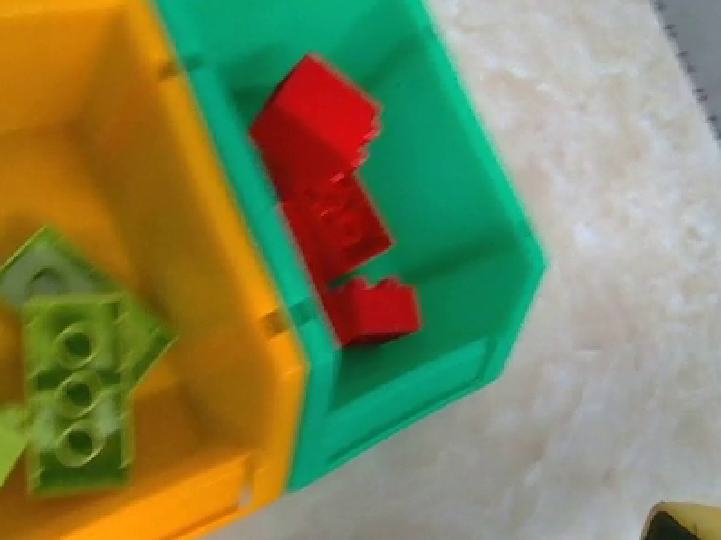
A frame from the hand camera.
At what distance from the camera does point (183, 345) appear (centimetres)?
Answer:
Approx. 25.9 centimetres
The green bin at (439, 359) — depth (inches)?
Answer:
Approx. 11.5 inches
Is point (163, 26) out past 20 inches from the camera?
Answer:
No
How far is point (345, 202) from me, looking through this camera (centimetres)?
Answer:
Approx. 31.3 centimetres
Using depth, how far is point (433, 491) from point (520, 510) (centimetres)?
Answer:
Approx. 5.2 centimetres
